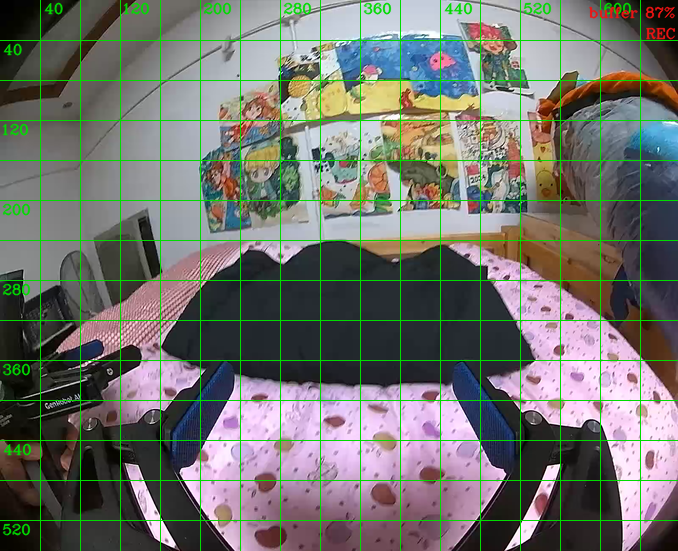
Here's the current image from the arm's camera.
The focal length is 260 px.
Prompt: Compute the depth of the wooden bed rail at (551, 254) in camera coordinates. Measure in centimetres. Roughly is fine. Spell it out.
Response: Fifty-five centimetres.

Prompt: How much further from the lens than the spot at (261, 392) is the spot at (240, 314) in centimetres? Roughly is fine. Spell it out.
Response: Eight centimetres.

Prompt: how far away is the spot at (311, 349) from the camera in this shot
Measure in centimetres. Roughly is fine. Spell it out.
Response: Thirty-one centimetres.

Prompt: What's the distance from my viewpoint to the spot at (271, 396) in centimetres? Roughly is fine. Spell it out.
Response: Twenty-seven centimetres.

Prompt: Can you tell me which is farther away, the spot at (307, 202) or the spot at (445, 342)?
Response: The spot at (307, 202).

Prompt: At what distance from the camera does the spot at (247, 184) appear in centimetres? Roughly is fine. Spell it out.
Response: Ninety-eight centimetres.

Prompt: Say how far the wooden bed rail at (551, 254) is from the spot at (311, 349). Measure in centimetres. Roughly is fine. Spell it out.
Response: Sixty-eight centimetres.

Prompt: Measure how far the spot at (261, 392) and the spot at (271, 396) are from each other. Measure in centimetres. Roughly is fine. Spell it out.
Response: Two centimetres.

